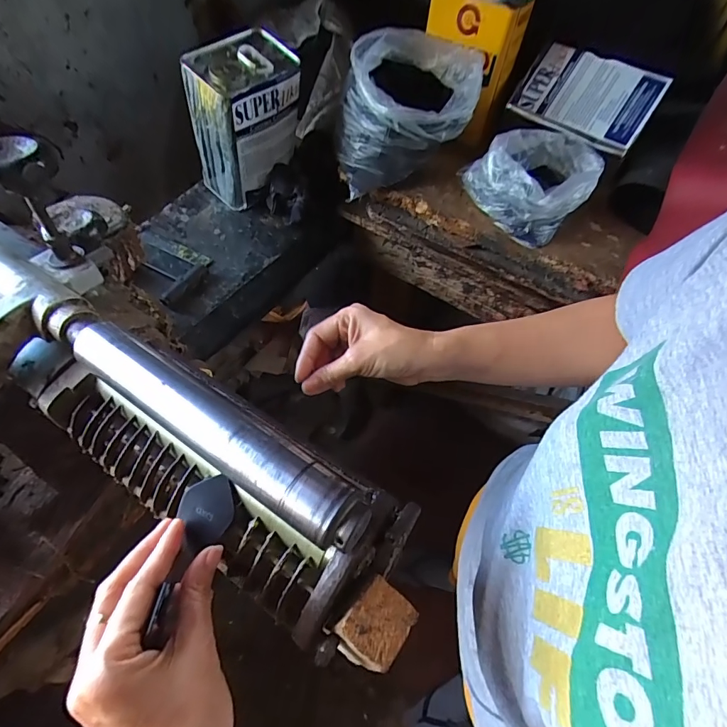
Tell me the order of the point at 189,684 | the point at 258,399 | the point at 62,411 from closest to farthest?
the point at 189,684
the point at 62,411
the point at 258,399

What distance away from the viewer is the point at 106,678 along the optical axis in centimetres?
20.2

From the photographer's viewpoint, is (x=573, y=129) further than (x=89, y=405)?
Yes

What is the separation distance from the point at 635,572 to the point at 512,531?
0.339ft

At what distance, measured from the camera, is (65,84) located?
868mm

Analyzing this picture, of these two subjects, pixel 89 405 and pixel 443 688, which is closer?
pixel 89 405

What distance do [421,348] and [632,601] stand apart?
217 mm

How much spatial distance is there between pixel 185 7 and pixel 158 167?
0.372 m

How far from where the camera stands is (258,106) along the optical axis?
66.3 centimetres

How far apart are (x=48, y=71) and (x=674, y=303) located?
1130mm

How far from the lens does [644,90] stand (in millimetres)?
792

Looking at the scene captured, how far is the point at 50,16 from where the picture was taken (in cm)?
79.9

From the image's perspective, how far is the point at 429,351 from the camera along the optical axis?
36.0 centimetres

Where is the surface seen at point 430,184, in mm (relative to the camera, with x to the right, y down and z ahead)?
(123, -330, 783)

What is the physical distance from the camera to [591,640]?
20.4 centimetres

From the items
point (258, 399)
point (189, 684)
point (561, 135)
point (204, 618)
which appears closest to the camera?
point (189, 684)

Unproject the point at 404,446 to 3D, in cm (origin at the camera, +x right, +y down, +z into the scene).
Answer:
(13.7, 28.1, 143.3)

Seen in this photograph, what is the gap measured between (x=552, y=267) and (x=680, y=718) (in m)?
0.638

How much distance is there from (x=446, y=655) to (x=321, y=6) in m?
1.681

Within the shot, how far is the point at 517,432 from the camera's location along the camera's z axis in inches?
44.73

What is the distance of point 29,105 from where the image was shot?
2.725 ft

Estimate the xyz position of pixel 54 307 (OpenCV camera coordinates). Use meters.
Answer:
(-0.243, -0.044, 0.335)

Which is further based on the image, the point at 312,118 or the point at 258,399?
the point at 258,399
